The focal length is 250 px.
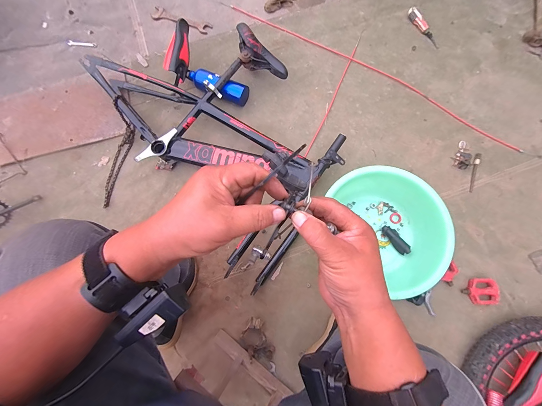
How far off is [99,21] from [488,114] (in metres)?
1.468

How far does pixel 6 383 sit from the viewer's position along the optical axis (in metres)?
0.200

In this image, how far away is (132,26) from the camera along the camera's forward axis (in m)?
0.941

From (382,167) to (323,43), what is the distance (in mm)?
556

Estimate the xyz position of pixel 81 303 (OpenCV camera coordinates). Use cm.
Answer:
(-16.6, 8.8, 21.7)

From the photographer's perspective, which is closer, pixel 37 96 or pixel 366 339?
pixel 366 339

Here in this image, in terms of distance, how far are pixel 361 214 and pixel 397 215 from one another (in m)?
0.109

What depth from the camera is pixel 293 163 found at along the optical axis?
767 millimetres

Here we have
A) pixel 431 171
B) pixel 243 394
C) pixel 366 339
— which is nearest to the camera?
pixel 366 339

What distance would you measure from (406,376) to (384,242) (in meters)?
0.617

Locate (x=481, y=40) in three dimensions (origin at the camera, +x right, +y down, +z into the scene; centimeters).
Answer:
(78.7, -60.9, 92.7)

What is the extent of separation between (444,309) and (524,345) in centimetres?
19.5

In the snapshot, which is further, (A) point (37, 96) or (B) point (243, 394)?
(A) point (37, 96)

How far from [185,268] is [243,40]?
0.723m

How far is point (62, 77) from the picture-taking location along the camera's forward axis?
0.892 meters

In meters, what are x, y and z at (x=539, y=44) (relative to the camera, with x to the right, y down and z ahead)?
(0.987, -0.582, 0.912)

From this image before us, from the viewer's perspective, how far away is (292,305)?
741 mm

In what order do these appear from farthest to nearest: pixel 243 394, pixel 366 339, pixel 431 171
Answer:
pixel 431 171 → pixel 243 394 → pixel 366 339

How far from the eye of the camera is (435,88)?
2.928ft

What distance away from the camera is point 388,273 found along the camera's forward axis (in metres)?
0.761

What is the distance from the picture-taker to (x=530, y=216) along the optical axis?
784 mm

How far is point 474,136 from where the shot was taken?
84.8 centimetres
